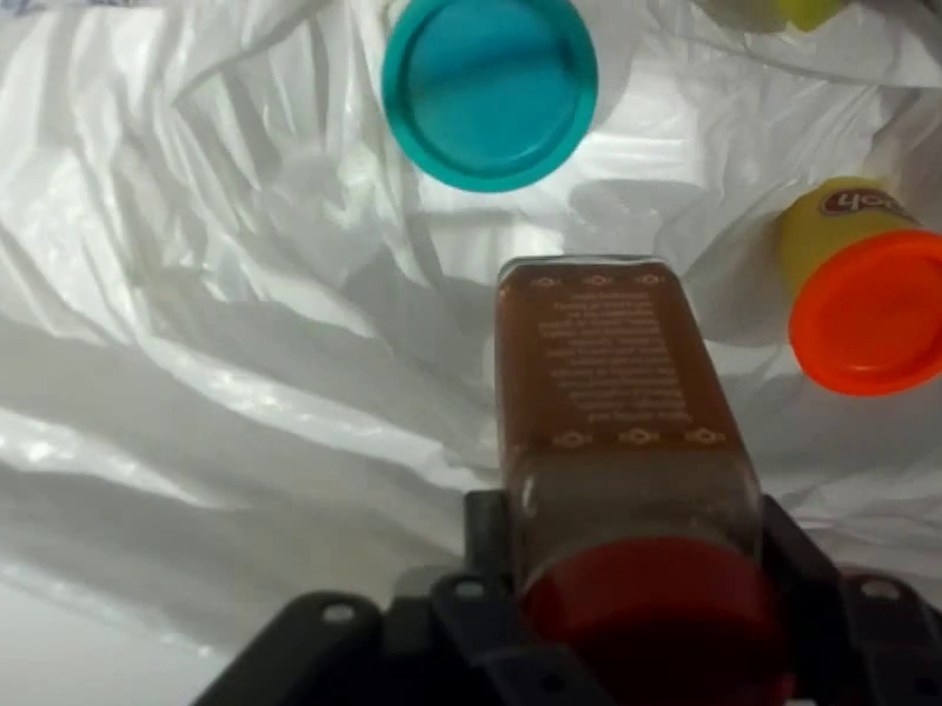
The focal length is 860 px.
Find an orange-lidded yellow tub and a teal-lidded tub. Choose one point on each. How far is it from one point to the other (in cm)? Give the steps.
Orange-lidded yellow tub: pixel (874, 295), depth ≈ 23.8 cm
Teal-lidded tub: pixel (492, 95), depth ≈ 20.6 cm
Difference across the image ≈ 11.4 cm
Depth difference = 23.8 - 20.6 = 3.2 cm
Distance = √(difference across the image² + depth difference²) = √(11.4² + 3.2²) = 11.8 cm
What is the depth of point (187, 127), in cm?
26.3
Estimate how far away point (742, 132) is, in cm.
25.8
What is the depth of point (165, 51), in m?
0.249
